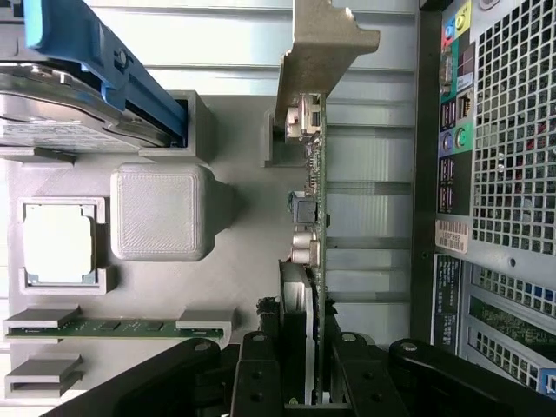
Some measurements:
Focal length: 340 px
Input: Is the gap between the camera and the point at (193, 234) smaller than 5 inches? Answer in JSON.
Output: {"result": true}
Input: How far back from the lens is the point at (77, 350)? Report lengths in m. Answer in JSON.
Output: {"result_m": 0.240}
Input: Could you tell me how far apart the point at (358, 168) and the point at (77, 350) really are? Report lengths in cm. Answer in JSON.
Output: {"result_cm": 23.7}
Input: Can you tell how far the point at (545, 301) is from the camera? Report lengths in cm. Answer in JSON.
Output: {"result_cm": 14.0}
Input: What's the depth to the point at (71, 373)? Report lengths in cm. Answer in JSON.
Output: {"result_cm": 23.1}
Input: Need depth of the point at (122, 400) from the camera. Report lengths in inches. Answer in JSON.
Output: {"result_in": 3.0}
